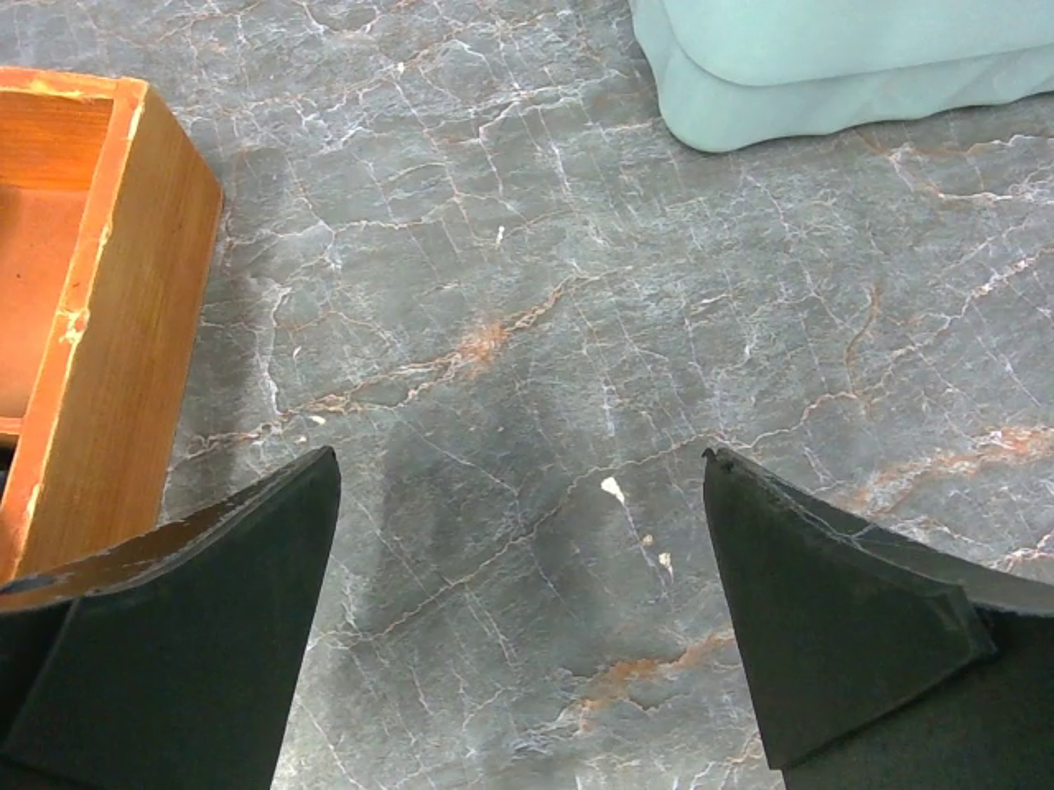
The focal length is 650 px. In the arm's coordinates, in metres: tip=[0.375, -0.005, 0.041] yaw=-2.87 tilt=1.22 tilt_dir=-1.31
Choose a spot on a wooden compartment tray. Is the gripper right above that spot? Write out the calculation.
Wooden compartment tray: pixel (116, 329)
Where the gripper would land: (514, 494)
Error right in the image ≈ -0.096 m
Error up in the image ≈ 0.030 m
Image right, in the arm's axes = (cos(yaw), sin(yaw)) = (cos(-2.87), sin(-2.87)) = (-0.963, -0.268)
Image up, in the arm's axes = (-sin(yaw), cos(yaw)) = (0.268, -0.963)
Move = error right × image right + error up × image up = -0.096 × (-0.963, -0.268) + 0.030 × (0.268, -0.963) = (0.100, -0.003) m
Target = tip + move = (0.375, -0.005) + (0.100, -0.003) = (0.475, -0.008) m
Length of the move = √(0.100² + (-0.003)²) = 0.100 m
Lined up (within 0.02 m)? 0.100 ≥ 0.02, so no
